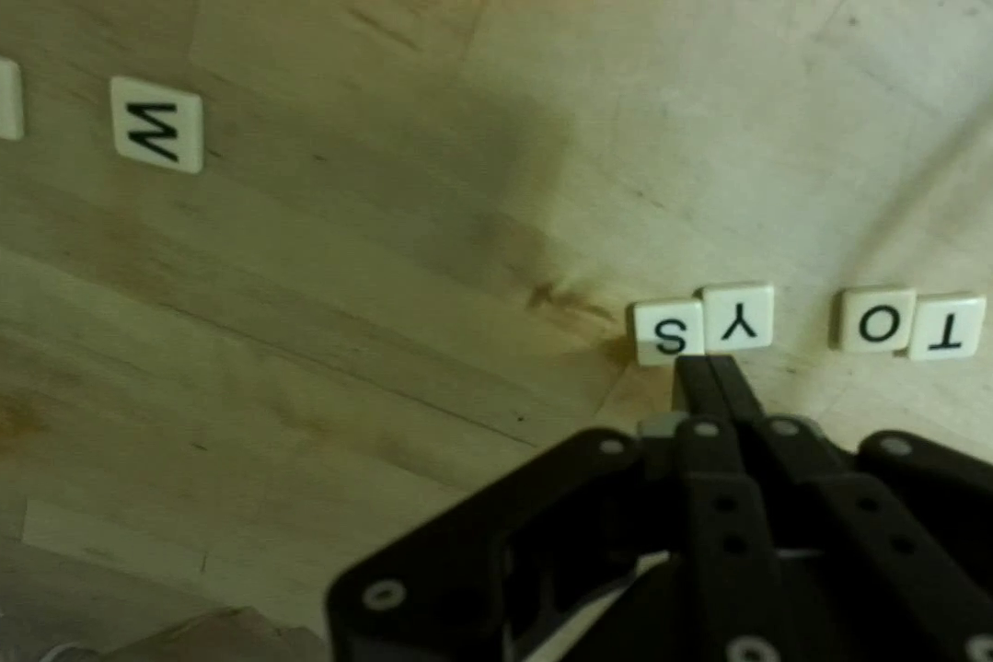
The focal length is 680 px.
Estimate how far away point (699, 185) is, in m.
0.169
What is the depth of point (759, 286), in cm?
18.2
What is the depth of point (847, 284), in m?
0.182
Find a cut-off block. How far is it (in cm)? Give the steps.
Position in the image: (2, 98)
Endpoints: (5, 57), (5, 138)
Apparent size = 138 − 57 = 81 px
Physical size ≈ 1.9 cm
Depth = focal length × physical size ÷ apparent size = 680 × 1.9 ÷ 81 = 16.0 cm
